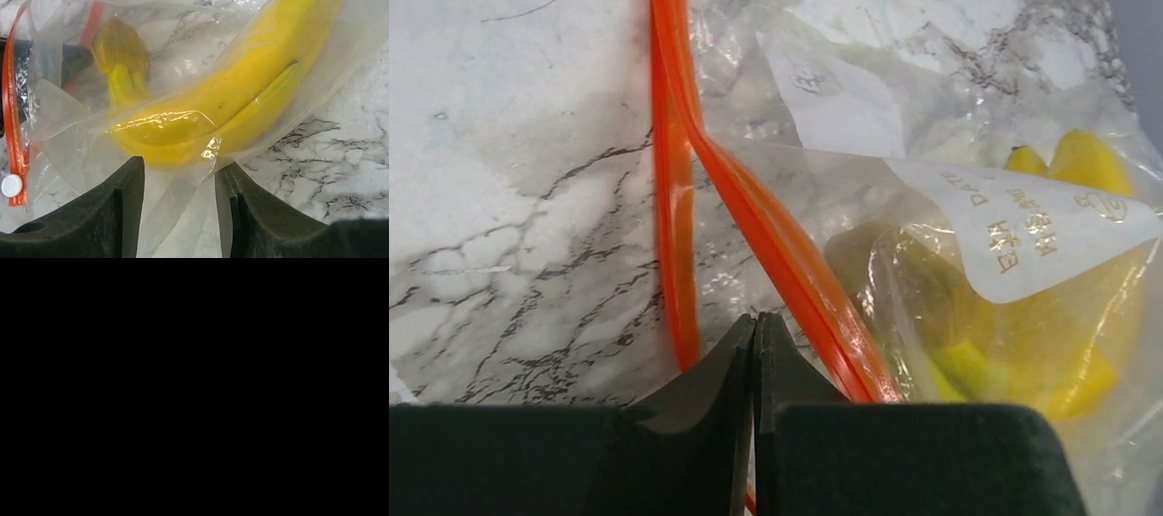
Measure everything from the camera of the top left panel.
For a two-finger grasp, how wide is the white slider at (10, 185), in inches? Format: JSON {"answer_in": 0.6}
Which one is closer up, the banana at (259, 70) or the white slider at (10, 185)? Format: JSON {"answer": "banana"}
